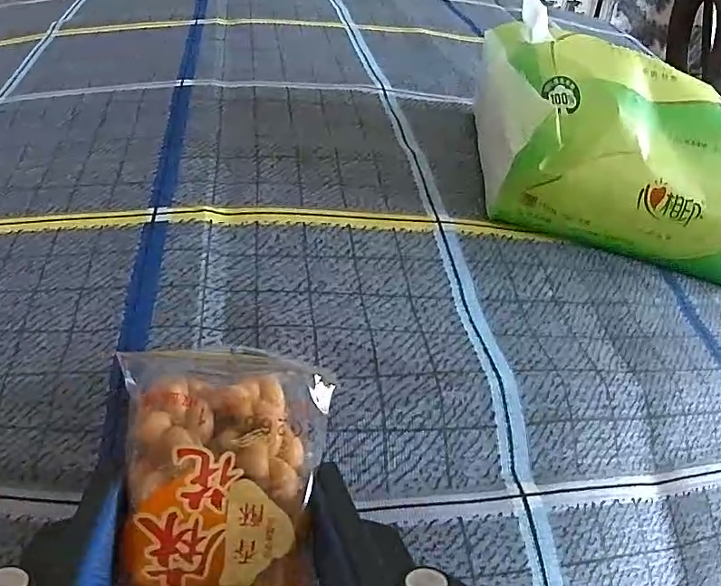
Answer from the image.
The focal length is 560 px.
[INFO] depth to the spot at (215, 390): 0.116 metres
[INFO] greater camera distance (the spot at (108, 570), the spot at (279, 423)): The spot at (279, 423)
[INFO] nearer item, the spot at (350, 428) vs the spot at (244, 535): The spot at (244, 535)
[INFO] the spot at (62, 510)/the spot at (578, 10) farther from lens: The spot at (578, 10)
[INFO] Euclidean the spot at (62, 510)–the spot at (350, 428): 0.074 metres
